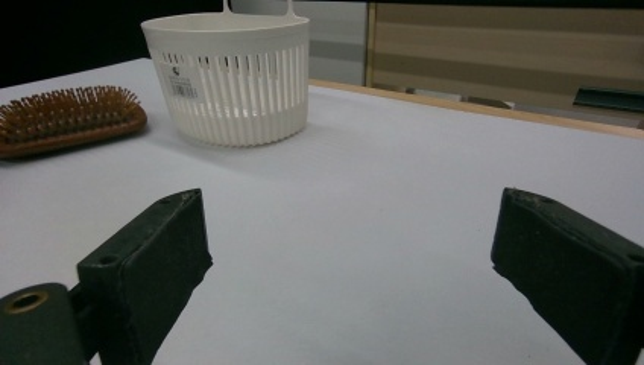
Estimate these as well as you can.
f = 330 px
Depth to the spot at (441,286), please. About 168 mm
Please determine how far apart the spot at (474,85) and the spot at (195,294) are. About 1400 mm
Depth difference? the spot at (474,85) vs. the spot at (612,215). About 1098 mm
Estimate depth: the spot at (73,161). About 289 mm
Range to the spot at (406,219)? About 214 mm
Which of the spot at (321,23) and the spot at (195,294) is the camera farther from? The spot at (321,23)
